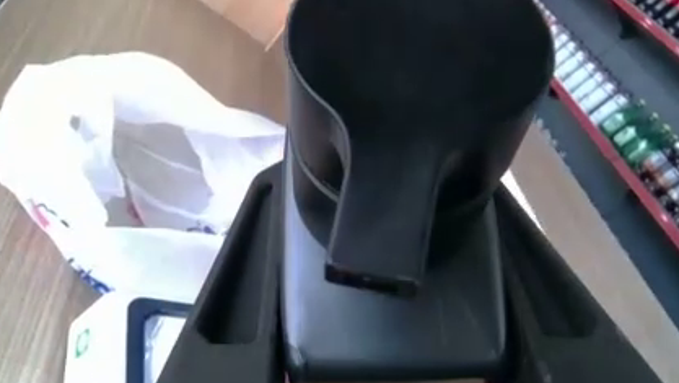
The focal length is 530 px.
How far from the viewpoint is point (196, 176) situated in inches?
21.73

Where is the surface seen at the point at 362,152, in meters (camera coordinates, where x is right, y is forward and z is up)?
(0.003, 0.067, 0.005)

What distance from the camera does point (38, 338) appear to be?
1.120 feet

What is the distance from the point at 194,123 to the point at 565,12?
2634 mm

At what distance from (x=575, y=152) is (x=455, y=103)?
7.886 feet

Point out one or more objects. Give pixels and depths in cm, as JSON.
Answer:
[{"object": "scanner", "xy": [116, 380], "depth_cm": 30.1}]

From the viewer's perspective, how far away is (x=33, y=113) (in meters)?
0.42

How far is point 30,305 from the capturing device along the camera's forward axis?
35.2 centimetres

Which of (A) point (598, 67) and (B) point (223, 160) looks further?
(A) point (598, 67)

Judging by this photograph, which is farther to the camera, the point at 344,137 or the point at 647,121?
the point at 647,121

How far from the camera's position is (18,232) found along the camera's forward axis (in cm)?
38.0

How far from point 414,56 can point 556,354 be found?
0.05 metres

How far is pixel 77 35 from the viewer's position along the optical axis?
57.4 centimetres

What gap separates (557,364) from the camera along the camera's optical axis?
78 mm

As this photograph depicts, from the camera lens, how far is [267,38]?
90.0 centimetres

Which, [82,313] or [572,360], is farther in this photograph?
[82,313]

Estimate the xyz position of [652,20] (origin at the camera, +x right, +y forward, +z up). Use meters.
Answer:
(1.285, 2.234, 0.703)

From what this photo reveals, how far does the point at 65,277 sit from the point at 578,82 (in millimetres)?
2433
